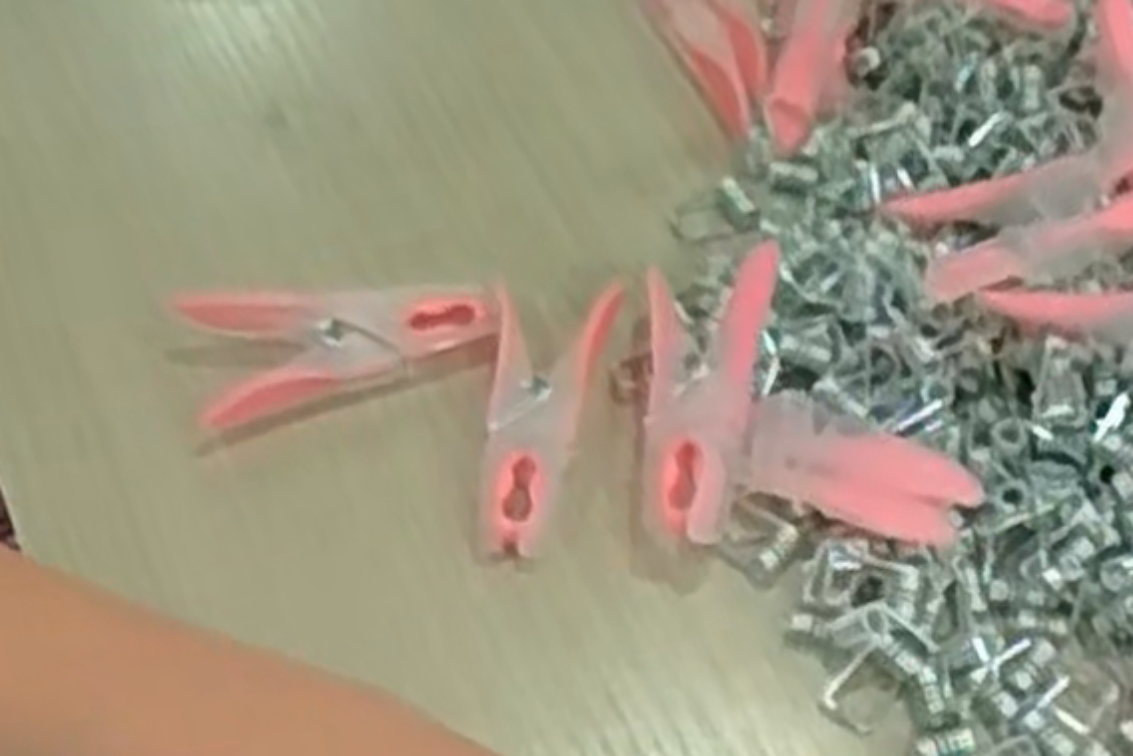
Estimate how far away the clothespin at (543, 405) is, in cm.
39.0
